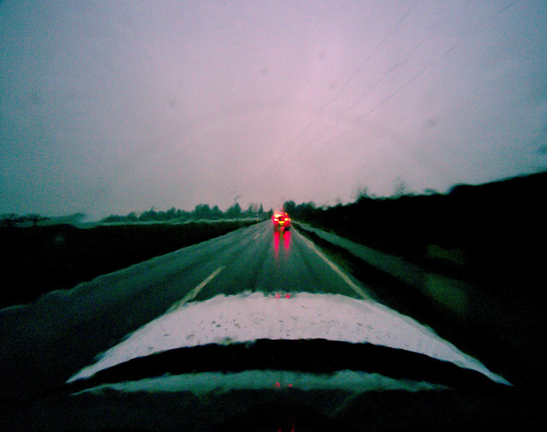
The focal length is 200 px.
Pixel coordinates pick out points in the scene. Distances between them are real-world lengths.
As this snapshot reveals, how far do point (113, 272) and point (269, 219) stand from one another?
16202 millimetres

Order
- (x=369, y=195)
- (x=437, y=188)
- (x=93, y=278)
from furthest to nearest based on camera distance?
(x=369, y=195) > (x=437, y=188) > (x=93, y=278)

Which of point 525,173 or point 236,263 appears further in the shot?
point 525,173

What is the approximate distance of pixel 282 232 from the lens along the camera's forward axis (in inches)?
889

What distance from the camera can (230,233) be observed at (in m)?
21.2

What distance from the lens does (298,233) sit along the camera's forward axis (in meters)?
17.5

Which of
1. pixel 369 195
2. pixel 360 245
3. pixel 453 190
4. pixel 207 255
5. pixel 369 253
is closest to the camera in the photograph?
pixel 207 255

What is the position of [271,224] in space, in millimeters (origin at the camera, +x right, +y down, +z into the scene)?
(-677, 1079, 22348)

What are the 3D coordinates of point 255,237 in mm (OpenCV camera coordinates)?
(-1600, 1654, 15099)

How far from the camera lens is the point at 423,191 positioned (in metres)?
24.0

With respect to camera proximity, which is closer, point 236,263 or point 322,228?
point 236,263

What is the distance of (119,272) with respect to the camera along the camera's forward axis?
658cm

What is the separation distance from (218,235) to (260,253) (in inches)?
504

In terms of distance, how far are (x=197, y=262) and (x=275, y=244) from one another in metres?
15.3

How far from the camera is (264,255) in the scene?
791 centimetres

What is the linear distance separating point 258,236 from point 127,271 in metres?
10.3

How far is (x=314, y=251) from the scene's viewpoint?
903 cm

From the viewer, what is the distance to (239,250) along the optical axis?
9342 millimetres

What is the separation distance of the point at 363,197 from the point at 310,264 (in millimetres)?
41977

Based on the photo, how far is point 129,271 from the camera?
6.79 meters

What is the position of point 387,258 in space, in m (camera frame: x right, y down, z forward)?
(4.39, 1.72, 8.16)

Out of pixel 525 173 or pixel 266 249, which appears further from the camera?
pixel 525 173

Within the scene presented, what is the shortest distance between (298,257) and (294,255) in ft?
1.09
